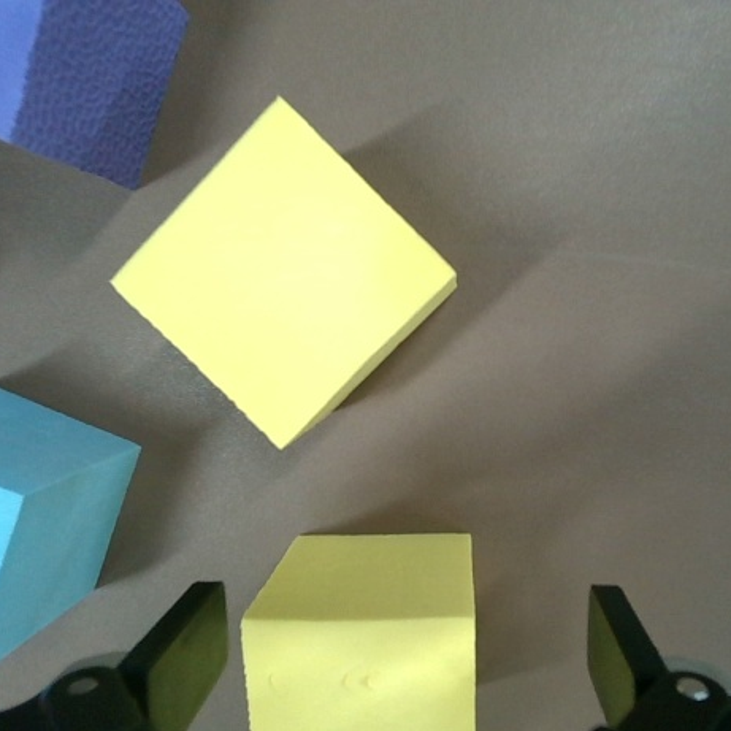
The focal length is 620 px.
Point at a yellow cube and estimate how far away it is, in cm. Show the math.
Location: (360, 650)
Endpoints: (243, 650), (474, 647)
Size in the image = √((474 - 243)² + (650 - 647)²) = 231 px
True size ≈ 6.0 cm
Distance = focal length · true size / size in the image = 620 · 6.0 / 231 = 16.1 cm
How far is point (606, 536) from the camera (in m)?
0.218
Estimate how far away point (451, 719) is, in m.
0.161
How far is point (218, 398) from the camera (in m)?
0.215
